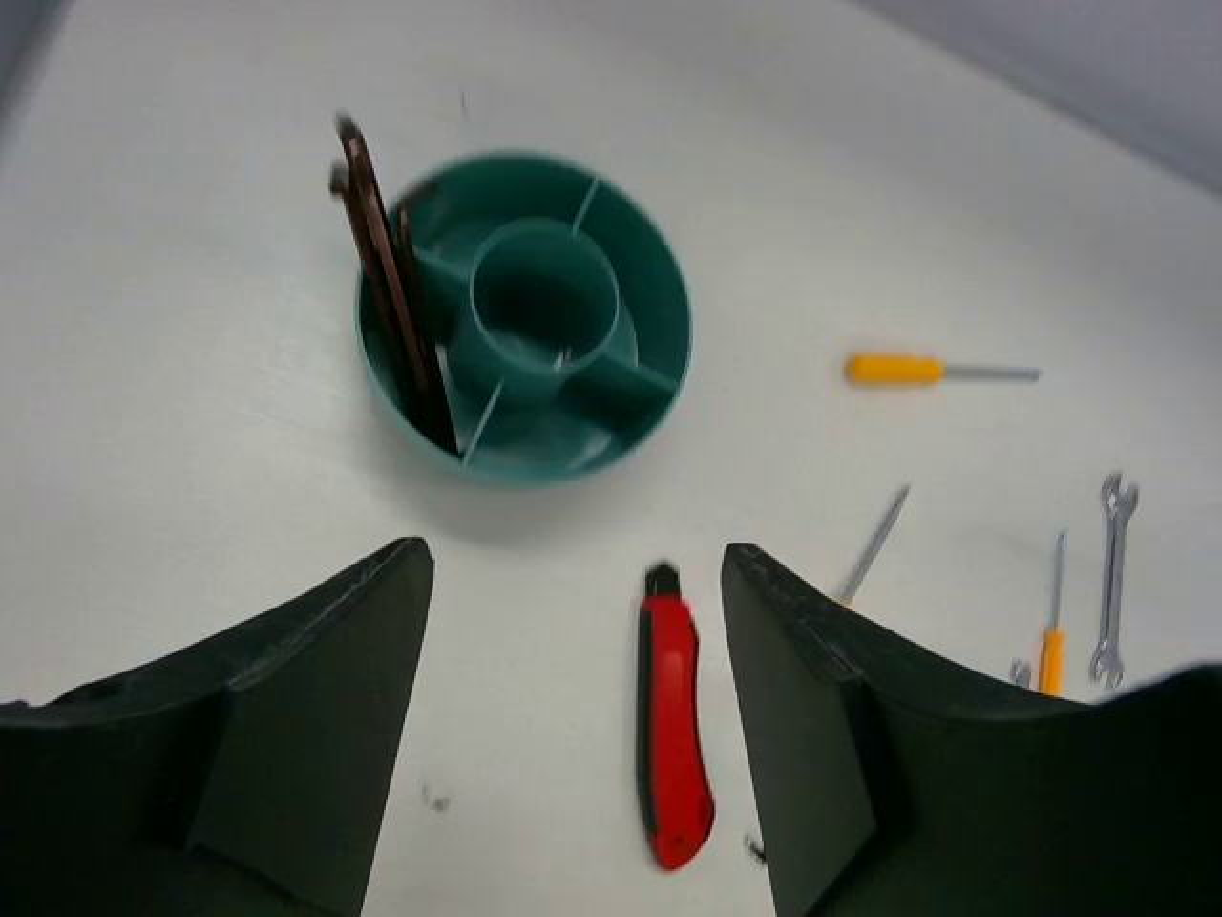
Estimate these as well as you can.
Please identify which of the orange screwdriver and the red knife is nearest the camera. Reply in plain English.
Looks like the red knife.
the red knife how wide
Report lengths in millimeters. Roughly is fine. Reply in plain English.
32 millimetres or so.
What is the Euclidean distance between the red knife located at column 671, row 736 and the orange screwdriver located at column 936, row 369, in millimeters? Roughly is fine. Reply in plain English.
I get 285 millimetres.
